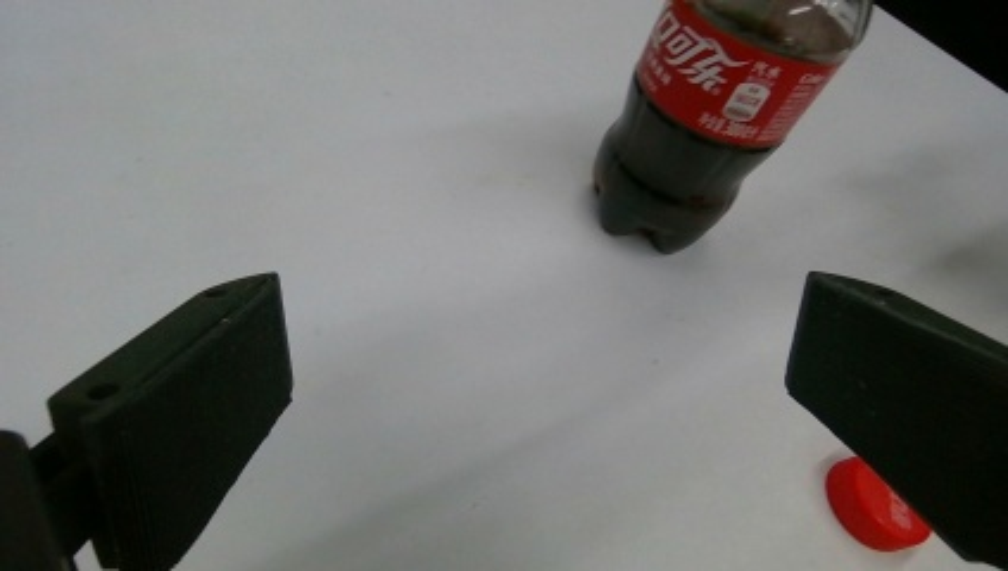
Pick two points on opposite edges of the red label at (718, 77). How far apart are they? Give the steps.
Actual span ~ 5.7 cm
Opposite edges: (648, 47), (801, 113)
Apparent span = sqrt((801 - 648)**2 + (113 - 47)**2) = 167 px
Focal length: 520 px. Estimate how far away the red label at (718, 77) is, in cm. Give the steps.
Depth = focal length * actual span / apparent span = 520 * 5.7 / 167 = 17.7 cm
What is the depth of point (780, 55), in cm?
15.6
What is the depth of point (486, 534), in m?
0.153
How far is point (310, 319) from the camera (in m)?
0.182
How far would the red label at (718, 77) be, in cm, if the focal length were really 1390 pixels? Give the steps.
Depth = focal length * actual span / apparent span = 1390 * 5.7 / 167 = 47.4 cm
